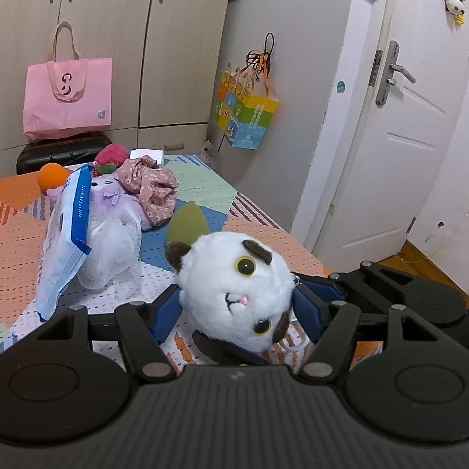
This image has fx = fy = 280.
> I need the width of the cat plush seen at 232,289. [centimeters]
~6.4 cm
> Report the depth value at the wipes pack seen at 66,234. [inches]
~6.0 in
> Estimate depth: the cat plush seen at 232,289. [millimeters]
~133 mm
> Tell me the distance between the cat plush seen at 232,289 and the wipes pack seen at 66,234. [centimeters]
~11.2 cm
